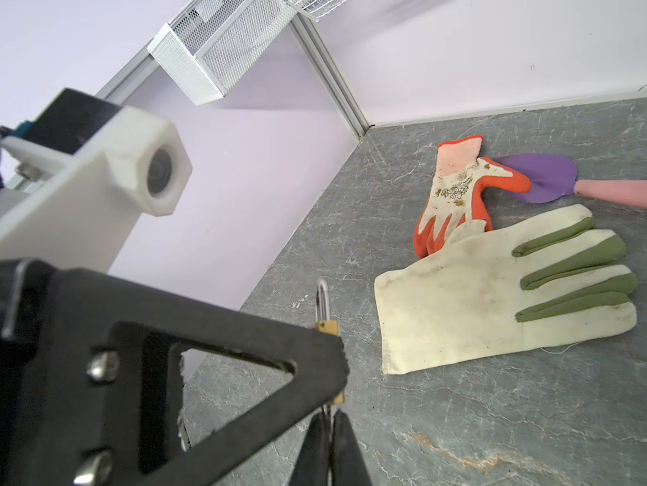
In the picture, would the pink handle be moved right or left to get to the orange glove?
Left.

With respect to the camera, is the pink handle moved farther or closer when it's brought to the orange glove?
Farther.

